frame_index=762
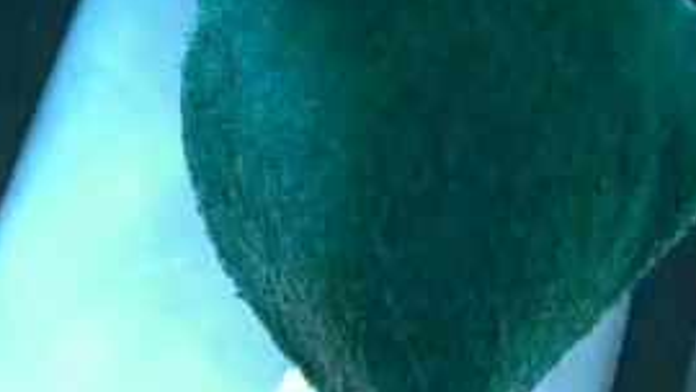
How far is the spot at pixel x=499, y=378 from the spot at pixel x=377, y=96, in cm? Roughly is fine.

3cm

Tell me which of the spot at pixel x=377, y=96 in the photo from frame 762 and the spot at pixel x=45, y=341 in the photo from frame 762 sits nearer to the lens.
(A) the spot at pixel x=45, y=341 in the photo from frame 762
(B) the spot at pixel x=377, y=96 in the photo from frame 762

B

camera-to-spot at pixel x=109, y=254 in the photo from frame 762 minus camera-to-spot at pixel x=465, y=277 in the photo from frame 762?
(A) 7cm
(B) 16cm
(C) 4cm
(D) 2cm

B

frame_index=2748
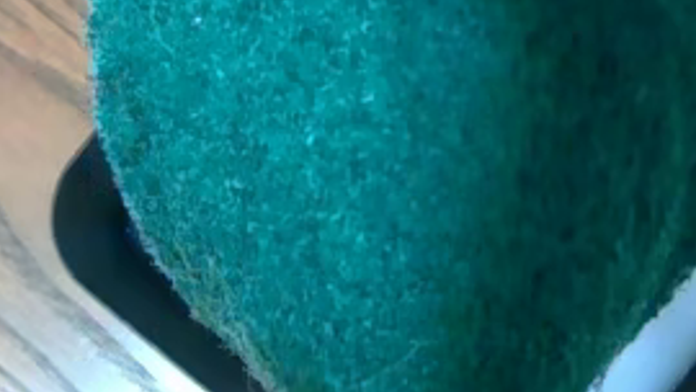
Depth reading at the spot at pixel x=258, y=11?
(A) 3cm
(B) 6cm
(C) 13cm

B

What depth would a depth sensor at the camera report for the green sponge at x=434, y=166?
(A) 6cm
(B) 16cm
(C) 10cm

A

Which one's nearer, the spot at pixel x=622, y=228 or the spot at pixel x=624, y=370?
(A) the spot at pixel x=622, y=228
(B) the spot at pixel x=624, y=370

A

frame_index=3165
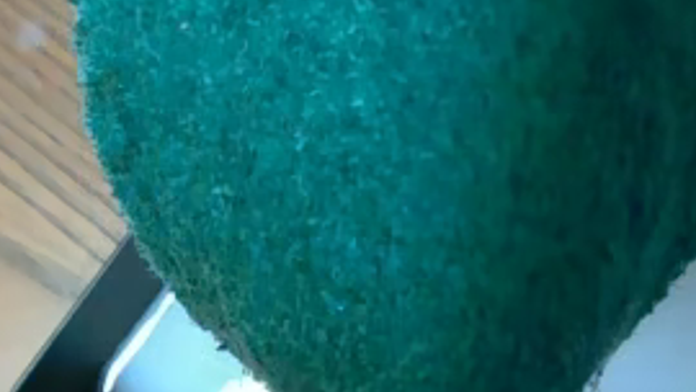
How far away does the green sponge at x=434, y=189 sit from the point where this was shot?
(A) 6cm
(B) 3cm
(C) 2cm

A

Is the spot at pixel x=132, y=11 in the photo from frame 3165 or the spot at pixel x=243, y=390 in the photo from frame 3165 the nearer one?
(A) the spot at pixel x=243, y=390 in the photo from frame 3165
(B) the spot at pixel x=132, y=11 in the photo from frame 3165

B

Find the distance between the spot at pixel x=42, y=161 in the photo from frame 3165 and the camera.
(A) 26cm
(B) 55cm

A

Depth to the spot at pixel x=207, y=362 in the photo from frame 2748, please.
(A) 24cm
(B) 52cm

A

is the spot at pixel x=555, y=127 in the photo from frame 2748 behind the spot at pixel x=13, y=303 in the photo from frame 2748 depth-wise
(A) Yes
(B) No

B

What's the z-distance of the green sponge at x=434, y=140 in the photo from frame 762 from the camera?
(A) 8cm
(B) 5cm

A

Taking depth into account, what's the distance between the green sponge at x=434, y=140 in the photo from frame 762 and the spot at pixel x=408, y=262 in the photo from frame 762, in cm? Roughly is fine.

1cm

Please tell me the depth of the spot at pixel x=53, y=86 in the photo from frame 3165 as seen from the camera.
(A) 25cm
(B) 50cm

A

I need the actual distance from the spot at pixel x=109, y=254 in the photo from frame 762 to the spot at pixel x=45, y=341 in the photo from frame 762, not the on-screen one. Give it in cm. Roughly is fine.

3cm

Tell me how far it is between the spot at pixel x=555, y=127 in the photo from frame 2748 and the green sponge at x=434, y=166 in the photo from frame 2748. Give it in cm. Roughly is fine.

1cm

